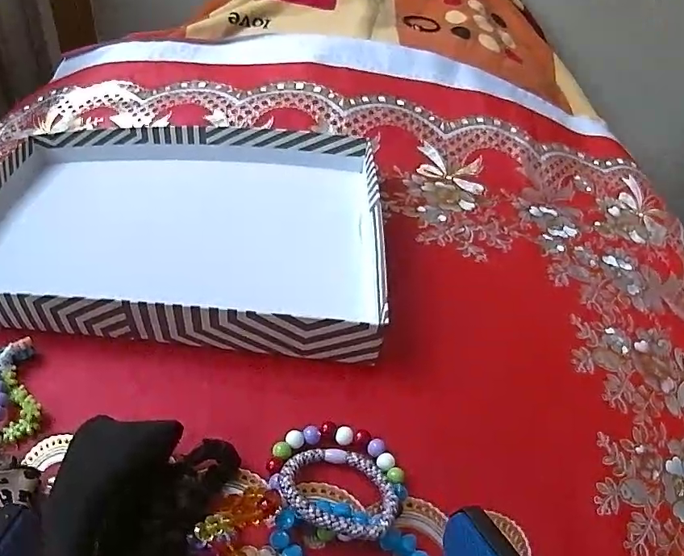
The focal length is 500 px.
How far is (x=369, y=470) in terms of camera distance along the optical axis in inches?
9.15

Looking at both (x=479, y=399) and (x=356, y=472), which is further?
(x=479, y=399)

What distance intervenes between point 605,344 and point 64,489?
0.364m

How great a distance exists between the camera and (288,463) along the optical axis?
0.227m

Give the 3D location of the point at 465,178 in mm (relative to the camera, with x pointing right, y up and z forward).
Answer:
(123, 99, 475)

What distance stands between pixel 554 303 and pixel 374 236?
5.90 inches

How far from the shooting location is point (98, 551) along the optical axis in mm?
160

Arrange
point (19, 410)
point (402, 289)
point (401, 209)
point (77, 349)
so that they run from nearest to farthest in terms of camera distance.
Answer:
point (19, 410), point (77, 349), point (402, 289), point (401, 209)

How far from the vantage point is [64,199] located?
38.7 centimetres

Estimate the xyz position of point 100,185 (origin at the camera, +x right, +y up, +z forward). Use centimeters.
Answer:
(-21.1, 9.1, 40.6)

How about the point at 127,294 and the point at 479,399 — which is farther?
the point at 127,294

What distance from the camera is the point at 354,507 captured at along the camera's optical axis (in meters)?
0.226

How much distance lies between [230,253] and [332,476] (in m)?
0.180

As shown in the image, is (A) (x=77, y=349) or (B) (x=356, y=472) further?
(A) (x=77, y=349)

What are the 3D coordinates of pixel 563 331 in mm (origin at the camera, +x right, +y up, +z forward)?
(165, -32, 341)

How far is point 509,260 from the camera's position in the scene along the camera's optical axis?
1.286 ft

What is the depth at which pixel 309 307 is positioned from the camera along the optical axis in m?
0.319

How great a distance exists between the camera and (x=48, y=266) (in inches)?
12.72

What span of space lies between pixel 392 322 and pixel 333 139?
191 millimetres

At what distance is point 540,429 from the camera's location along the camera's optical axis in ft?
0.906

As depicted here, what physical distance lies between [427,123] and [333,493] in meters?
0.402

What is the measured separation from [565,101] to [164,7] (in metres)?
0.691

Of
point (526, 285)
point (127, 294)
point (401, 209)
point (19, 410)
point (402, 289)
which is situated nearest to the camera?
point (19, 410)
